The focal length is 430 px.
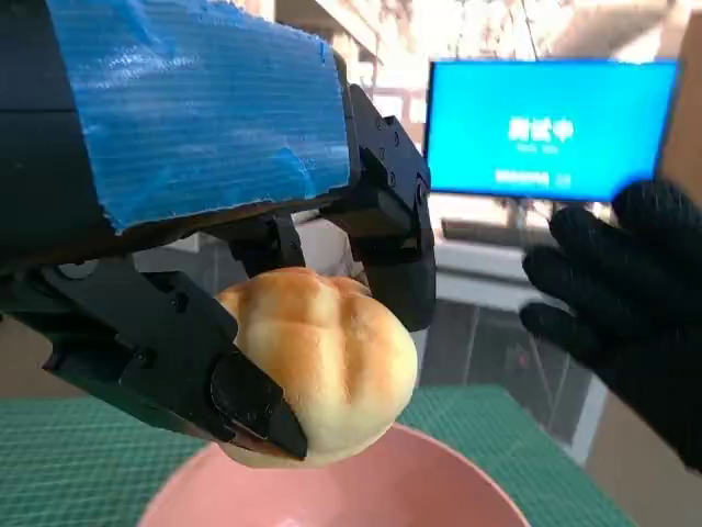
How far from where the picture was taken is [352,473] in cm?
30.3

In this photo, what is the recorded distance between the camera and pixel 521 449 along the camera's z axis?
0.432m

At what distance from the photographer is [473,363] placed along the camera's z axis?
1.326m

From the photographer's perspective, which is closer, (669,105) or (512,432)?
(512,432)

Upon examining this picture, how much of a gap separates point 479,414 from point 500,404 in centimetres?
4.1

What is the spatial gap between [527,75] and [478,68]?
130mm

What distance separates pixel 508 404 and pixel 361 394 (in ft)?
1.474

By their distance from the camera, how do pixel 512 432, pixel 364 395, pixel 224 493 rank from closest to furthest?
pixel 364 395 < pixel 224 493 < pixel 512 432

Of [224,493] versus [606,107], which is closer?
[224,493]

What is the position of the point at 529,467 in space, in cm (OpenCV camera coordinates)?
(17.2, 19.2, 40.8)

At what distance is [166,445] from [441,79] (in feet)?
3.788

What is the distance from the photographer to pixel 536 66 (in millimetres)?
1150

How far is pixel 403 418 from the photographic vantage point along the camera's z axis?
0.461 metres

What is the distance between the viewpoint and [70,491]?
0.325 m

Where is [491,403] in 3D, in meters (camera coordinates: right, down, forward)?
(0.169, 0.163, 0.509)

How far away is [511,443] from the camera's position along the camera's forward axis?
1.443ft

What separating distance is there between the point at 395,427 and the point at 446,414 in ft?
0.657

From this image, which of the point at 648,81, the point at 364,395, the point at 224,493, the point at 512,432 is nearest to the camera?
the point at 364,395

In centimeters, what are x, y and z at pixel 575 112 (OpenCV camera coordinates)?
(60.9, -41.4, 115.0)

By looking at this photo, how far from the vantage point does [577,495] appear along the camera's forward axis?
1.240 feet

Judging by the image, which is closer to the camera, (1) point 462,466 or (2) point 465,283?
(1) point 462,466

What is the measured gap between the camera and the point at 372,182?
123 mm

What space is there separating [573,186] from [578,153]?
0.089m
